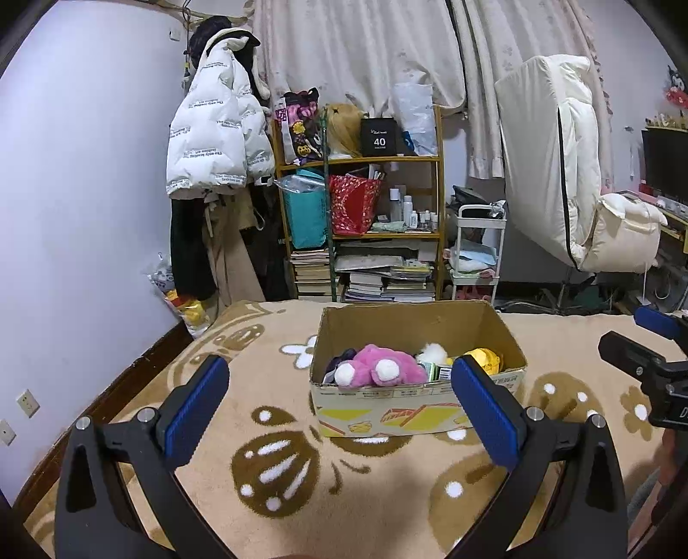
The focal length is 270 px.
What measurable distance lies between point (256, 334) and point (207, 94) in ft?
2.82

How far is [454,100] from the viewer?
2.996 ft

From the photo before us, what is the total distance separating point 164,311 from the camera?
1.07 m

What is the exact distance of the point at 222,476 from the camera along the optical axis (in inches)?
9.11

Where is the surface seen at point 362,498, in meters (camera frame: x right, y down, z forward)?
(0.024, 0.236, 0.215)

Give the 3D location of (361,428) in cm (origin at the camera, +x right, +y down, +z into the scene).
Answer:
(2.5, 17.4, 27.8)

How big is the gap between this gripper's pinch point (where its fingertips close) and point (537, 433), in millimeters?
98

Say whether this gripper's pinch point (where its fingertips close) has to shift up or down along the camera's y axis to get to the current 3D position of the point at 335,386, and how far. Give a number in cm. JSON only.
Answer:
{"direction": "down", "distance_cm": 6.7}

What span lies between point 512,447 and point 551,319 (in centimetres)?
59.2

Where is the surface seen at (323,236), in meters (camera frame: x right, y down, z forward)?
(-0.072, -0.186, 1.102)

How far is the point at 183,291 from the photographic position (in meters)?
1.01

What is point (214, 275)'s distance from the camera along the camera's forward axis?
1095mm

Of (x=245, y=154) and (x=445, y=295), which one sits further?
(x=445, y=295)

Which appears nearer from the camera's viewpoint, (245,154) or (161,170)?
(245,154)

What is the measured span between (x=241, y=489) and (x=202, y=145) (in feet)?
3.02

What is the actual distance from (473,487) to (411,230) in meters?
1.02

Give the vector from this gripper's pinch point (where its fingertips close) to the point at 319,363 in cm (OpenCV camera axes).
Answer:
(-2.4, 6.1, 16.6)

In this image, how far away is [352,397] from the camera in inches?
9.77

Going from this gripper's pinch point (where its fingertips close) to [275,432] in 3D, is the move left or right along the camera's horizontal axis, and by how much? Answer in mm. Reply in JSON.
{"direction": "left", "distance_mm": 84}

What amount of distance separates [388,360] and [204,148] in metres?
0.87

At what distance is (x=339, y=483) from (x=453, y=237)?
1.07 meters

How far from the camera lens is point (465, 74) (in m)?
0.83

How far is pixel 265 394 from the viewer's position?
357 mm

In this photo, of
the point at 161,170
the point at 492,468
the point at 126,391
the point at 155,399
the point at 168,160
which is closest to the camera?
the point at 492,468

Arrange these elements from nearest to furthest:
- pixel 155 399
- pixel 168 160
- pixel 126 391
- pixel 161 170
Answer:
pixel 155 399 < pixel 168 160 < pixel 126 391 < pixel 161 170

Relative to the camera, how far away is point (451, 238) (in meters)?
1.09
